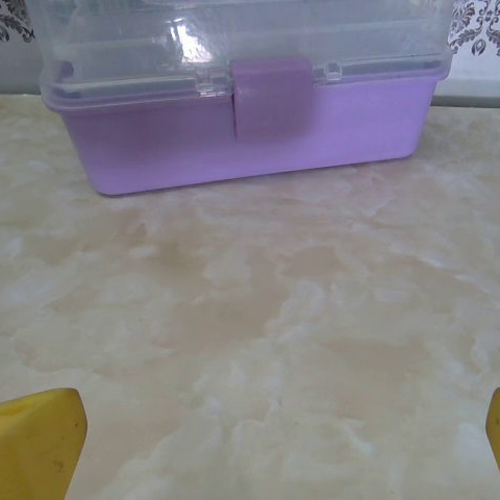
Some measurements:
If this photo is mirrored horizontally, which side of the lid will the purple latch be on, right or left?
Answer: Left.
After the wrist spins the camera half a turn around its viewing axis, where would the purple latch be relative to the lid: right or left?
Answer: Left.
